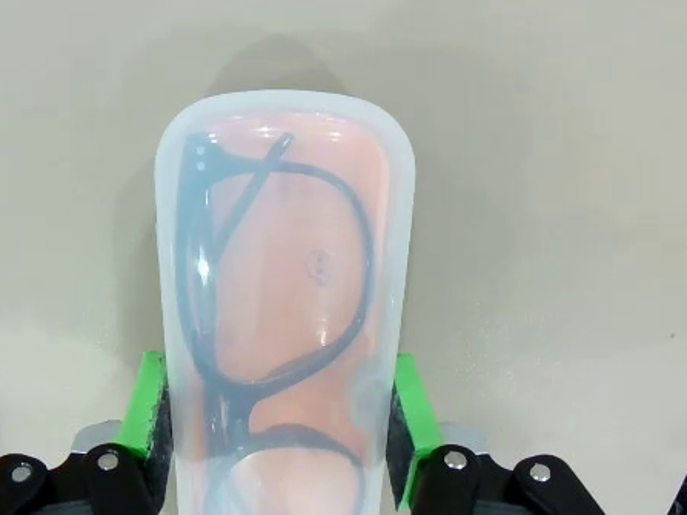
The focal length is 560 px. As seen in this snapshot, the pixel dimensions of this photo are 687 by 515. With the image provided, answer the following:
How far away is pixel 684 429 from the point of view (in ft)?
0.643

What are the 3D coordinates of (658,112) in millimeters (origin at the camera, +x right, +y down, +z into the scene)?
(102, -45, 155)

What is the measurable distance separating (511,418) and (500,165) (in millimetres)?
87

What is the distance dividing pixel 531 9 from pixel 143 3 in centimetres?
10.7

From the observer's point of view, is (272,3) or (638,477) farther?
(638,477)

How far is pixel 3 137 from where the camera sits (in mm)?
135

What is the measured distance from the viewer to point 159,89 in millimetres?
137

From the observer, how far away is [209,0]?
13.2 cm

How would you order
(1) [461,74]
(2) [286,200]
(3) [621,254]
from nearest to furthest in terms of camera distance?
1. (2) [286,200]
2. (1) [461,74]
3. (3) [621,254]

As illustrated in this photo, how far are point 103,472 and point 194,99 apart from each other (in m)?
0.095

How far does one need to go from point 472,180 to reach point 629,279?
0.225ft

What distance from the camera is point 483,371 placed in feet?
0.570

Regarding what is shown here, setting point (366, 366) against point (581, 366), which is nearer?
point (366, 366)

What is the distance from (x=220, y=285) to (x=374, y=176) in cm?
4.4

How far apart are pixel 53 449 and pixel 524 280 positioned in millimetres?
167

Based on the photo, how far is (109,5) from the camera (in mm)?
129

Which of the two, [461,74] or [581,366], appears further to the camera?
[581,366]

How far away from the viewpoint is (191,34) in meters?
0.134

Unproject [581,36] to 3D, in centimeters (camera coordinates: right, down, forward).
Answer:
(7.2, -6.4, 14.5)

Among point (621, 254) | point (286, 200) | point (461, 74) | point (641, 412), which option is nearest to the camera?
point (286, 200)

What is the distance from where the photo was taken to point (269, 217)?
12.4 centimetres

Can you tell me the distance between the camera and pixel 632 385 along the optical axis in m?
0.184

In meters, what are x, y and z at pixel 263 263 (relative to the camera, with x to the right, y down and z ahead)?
(-0.018, 0.001, 0.126)
